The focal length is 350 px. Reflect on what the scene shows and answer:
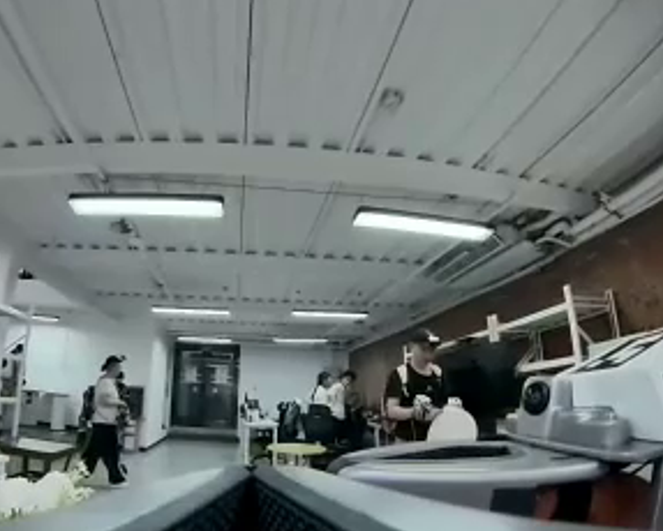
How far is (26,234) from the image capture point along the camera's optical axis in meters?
3.176

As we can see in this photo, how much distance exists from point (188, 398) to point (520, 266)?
197.49 inches

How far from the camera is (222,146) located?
231.9cm

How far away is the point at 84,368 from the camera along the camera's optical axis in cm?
420.5

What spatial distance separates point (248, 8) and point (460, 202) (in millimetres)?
2502

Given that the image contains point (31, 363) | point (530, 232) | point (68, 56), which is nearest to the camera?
point (68, 56)

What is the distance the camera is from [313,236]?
12.736 ft

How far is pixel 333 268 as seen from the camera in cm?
465.0

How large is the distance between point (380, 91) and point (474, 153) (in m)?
1.037

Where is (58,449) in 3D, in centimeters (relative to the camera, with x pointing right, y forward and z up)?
(-222.0, 209.7, -153.1)

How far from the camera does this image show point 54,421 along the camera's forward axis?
3.876 metres

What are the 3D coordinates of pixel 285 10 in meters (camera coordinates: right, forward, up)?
(-0.173, 1.529, 1.256)

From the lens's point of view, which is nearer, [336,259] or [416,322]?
[336,259]

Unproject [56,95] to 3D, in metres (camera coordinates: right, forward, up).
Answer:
(-1.616, 1.637, 1.109)

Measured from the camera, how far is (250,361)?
204.72 inches

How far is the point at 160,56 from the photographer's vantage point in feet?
5.337

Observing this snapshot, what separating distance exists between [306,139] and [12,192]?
278.0cm

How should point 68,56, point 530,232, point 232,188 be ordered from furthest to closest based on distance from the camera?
point 530,232 > point 232,188 > point 68,56

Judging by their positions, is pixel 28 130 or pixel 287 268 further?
pixel 287 268

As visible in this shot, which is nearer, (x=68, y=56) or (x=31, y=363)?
(x=68, y=56)

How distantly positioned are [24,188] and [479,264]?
4838 mm

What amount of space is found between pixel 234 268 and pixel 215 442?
3.015m

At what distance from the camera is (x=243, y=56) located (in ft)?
5.707
